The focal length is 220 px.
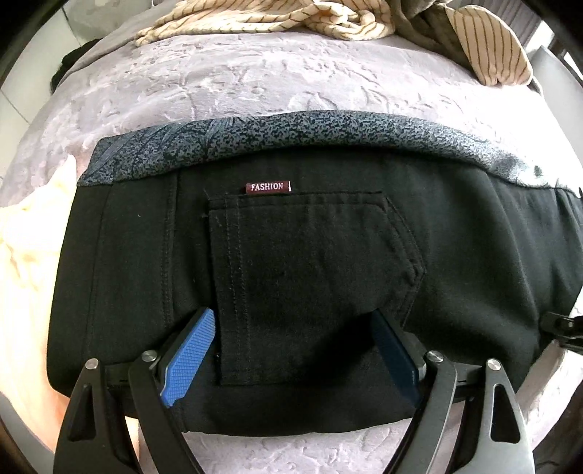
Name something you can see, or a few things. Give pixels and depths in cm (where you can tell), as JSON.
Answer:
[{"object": "cream striped garment", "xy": [328, 18]}, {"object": "lilac bedspread", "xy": [254, 84], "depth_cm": 14.9}, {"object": "pale cream cloth", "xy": [26, 263]}, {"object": "speckled grey waistband", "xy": [291, 134], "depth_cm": 11.2}]

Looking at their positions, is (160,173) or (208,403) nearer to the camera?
(208,403)

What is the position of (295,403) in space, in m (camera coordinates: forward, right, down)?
(0.092, 0.001, 0.077)

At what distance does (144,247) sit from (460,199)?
0.196 metres

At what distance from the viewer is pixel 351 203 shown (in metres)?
0.111

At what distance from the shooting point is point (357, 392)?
93mm

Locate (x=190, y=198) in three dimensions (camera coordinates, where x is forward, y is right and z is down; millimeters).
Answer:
(110, -56, -27)

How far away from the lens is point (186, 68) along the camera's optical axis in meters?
0.161

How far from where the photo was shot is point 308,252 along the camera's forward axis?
0.345 feet

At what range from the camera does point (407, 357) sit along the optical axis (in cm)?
6.8

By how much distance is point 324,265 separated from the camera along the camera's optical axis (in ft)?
0.343

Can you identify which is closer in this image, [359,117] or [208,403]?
[208,403]

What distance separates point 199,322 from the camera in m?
0.088

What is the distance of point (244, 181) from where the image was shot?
0.113m

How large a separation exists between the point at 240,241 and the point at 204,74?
0.589ft

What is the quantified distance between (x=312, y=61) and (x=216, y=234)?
0.634ft

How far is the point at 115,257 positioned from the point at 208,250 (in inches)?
2.34
